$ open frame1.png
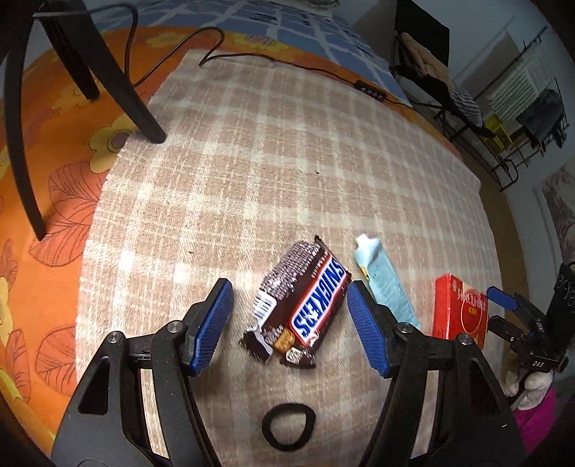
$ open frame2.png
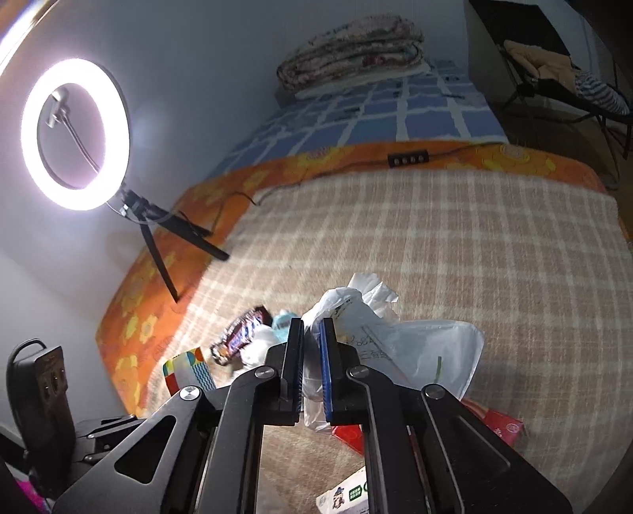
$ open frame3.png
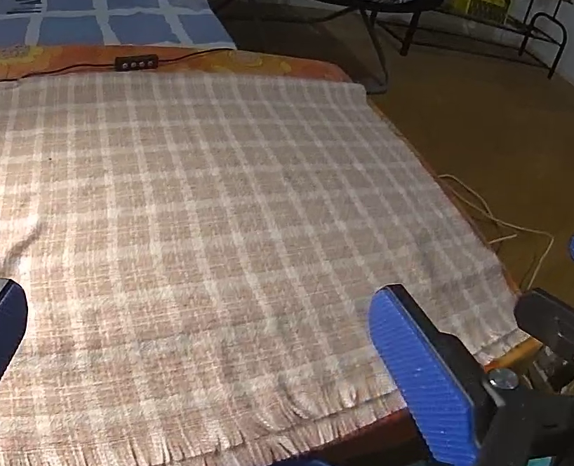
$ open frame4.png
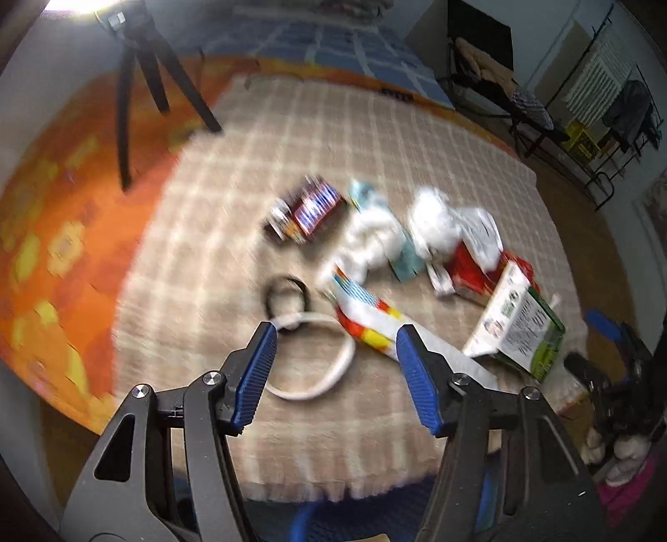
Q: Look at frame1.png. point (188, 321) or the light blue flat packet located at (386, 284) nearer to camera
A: Point (188, 321).
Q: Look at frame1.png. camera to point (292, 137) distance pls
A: Approx. 0.190 metres.
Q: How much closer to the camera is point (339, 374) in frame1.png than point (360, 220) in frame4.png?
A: 0.081 metres.
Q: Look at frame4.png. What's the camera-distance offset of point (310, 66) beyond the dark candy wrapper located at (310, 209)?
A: Approx. 0.187 metres.
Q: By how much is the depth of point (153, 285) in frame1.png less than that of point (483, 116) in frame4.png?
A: 1.279 metres.
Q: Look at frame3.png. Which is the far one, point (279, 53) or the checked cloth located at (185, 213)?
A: Point (279, 53).
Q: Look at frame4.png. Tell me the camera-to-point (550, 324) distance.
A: Approx. 0.201 metres.
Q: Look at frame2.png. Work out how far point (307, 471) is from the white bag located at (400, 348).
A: Approx. 0.149 metres.
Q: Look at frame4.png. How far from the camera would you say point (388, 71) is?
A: Approx. 0.547 metres.
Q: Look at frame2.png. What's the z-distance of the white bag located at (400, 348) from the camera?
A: Approx. 0.118 metres.
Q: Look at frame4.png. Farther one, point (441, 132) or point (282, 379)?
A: Point (441, 132).
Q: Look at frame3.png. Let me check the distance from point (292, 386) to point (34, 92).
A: Approx. 0.468 metres.
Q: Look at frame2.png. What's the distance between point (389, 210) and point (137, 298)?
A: Approx. 0.583 metres.
